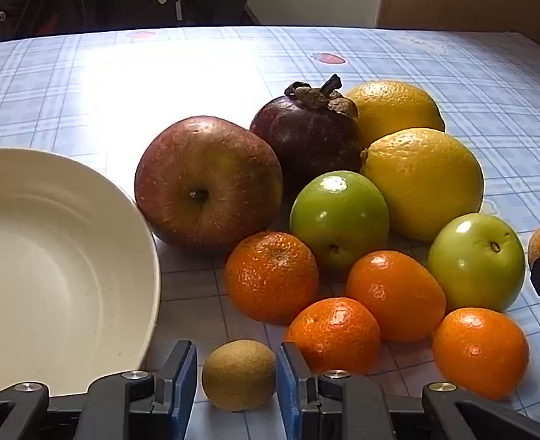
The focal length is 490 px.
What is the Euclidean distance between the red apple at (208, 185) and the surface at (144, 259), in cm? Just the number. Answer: 4.0
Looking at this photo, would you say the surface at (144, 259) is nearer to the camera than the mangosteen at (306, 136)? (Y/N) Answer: Y
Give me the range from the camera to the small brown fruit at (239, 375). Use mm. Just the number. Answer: 149
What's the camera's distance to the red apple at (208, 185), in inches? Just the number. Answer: 7.7
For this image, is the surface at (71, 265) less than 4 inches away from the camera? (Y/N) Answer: N
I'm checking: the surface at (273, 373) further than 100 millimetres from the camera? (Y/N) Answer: Y
